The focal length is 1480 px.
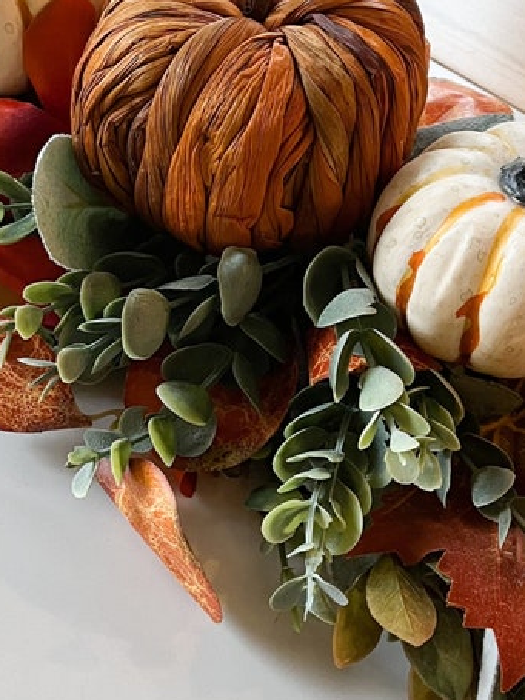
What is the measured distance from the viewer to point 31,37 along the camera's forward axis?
58 cm

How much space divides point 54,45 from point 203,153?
0.34 feet

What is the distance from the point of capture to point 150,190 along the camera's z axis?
538 millimetres

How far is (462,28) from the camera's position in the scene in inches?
34.2

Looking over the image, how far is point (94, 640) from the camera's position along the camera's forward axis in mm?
548

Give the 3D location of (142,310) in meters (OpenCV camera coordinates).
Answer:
(-0.04, -0.01, 0.52)

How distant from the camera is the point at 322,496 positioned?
0.52m

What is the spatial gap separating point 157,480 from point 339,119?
14cm

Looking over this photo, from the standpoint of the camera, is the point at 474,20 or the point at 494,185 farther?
the point at 474,20

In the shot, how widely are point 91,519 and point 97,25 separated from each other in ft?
0.63

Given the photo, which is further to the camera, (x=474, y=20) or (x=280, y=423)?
(x=474, y=20)

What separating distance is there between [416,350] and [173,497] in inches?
4.0

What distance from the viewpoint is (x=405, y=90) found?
0.53m

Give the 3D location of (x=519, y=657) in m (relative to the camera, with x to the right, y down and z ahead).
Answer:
(0.08, 0.10, 0.50)

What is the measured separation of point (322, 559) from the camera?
1.70ft

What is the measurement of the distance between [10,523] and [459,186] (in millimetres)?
218

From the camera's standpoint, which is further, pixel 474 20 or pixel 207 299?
pixel 474 20

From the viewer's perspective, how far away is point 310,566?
51 centimetres

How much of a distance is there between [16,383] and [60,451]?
0.04 meters

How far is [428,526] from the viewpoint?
53cm

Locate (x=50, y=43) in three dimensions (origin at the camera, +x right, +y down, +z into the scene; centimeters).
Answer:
(-8, -12, 58)
